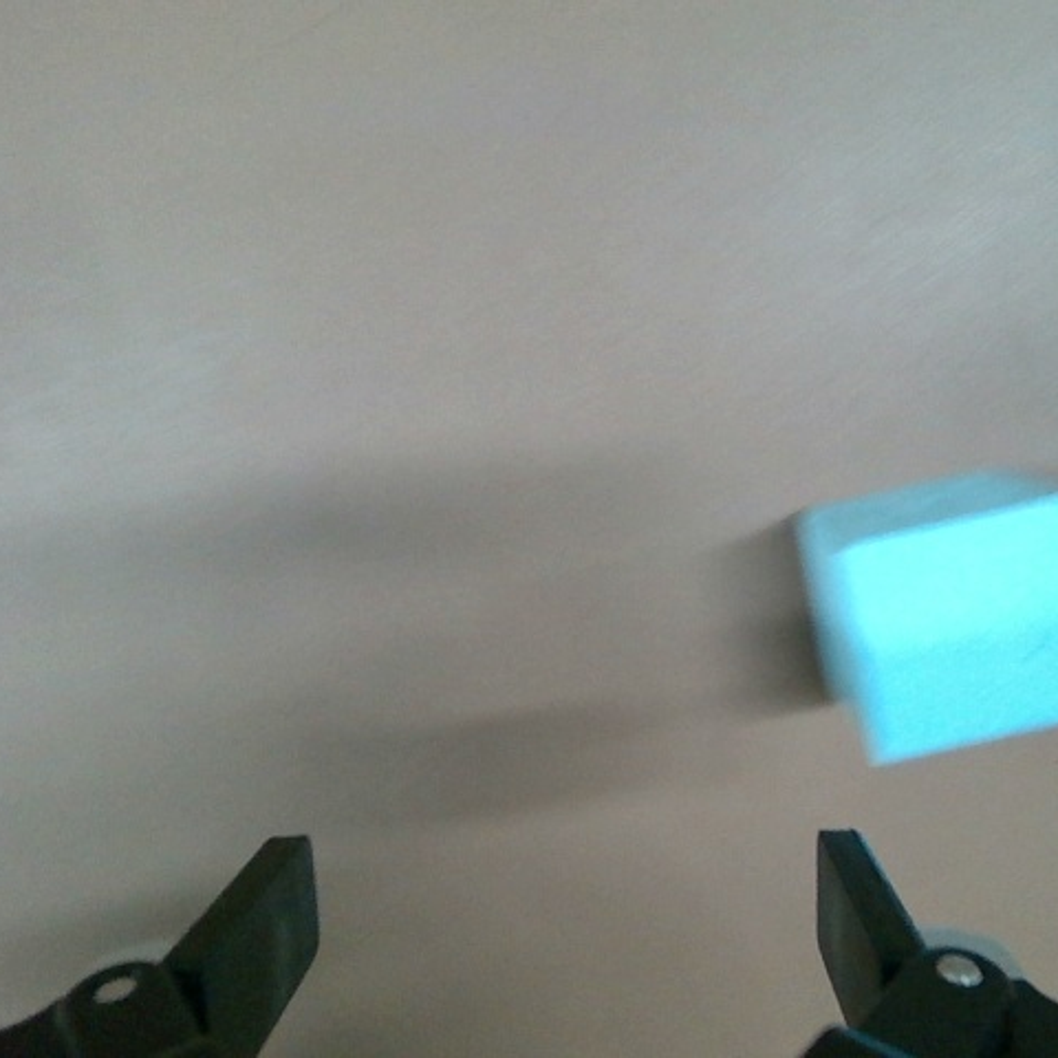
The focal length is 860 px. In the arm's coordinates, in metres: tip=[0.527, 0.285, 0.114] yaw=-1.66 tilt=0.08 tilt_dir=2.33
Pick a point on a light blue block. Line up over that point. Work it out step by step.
Light blue block: pixel (953, 589)
Where the gripper would land: (609, 650)
Gap right in the image ≈ 0.090 m
Gap up in the image ≈ 0.035 m
Image right, in the arm's axes = (cos(yaw), sin(yaw)) = (cos(-1.66), sin(-1.66)) = (-0.089, -0.996)
Image up, in the arm's axes = (-sin(yaw), cos(yaw)) = (0.996, -0.089)
Move = gap right · image right + gap up · image up = 0.090 · (-0.089, -0.996) + 0.035 · (0.996, -0.089) = (0.027, -0.093) m
Goal = tip + move = (0.527, 0.285) + (0.027, -0.093) = (0.554, 0.192) m
Length of the move = √(0.027² + (-0.093)²) = 0.097 m
Lined up to begin with (within 0.02 m)? 0.097 ≥ 0.02, so no
